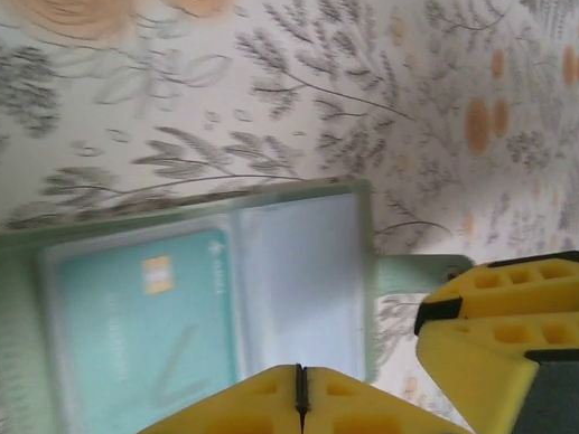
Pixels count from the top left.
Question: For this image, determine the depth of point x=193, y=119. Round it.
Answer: 0.15m.

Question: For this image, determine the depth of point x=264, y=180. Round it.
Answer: 0.17m.

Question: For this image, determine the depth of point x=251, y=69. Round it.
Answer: 0.16m.

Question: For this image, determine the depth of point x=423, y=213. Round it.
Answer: 0.26m.

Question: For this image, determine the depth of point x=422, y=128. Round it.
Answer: 0.25m.

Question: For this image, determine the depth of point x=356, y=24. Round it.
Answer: 0.20m.

